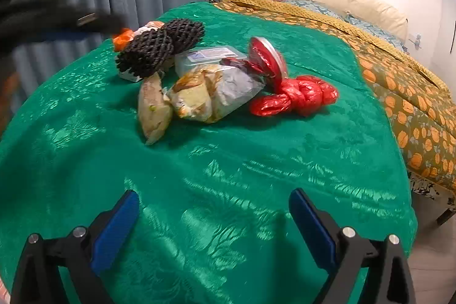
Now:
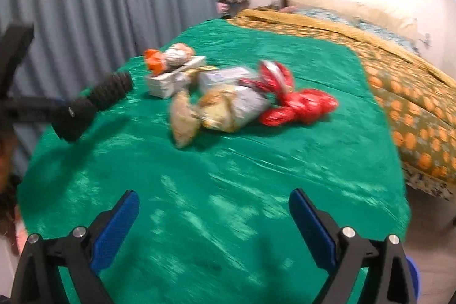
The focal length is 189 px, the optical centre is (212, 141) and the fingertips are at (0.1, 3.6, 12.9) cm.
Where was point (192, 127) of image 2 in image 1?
[164, 116]
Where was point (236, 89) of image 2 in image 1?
[221, 69]
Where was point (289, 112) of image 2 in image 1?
[284, 100]
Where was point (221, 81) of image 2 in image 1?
[202, 61]
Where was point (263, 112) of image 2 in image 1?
[253, 100]
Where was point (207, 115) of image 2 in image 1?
[183, 101]
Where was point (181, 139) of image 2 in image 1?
[150, 133]
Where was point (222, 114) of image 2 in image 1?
[201, 100]
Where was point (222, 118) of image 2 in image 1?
[202, 105]
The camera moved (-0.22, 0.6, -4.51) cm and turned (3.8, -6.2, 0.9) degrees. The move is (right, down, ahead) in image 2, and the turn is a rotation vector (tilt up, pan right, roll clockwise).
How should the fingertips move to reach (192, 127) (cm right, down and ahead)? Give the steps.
In image 1: (164, 116)
Lens distortion: small
With the camera's turn undone = (164, 116) rotated by (-3.8, 6.2, -0.9) degrees = (185, 130)
Parallax in x = 185 - 192 = -7 px, too small to triangulate
Depth ~ 19.4 cm
Right of the camera = (x - centre x) * depth / focal length = (192 - 212) * 19.4 / 189 = -2.1 cm
Down from the camera = (y - centre y) * depth / focal length = (127 - 141) * 19.4 / 189 = -1.4 cm
Offset = (right, down, depth) - fingertips = (-2.1, -1.4, 19.4) - (0.1, 3.6, 12.9) = (-2.2, -5.0, 6.5) cm
Between the fingers? no
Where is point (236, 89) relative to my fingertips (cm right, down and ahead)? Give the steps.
In image 1: (221, 69)
Lens distortion: small
With the camera's turn undone = (221, 69) rotated by (-3.8, 6.2, -0.9) degrees = (240, 82)
Parallax in y = 82 - 89 = -7 px, too small to triangulate
Depth ~ 20.6 cm
Right of the camera ~ 2.7 cm
Down from the camera ~ -5.8 cm
Offset = (right, down, depth) - fingertips = (2.7, -5.8, 20.6) - (0.1, 3.6, 12.9) = (2.6, -9.4, 7.7) cm
Between the fingers? no
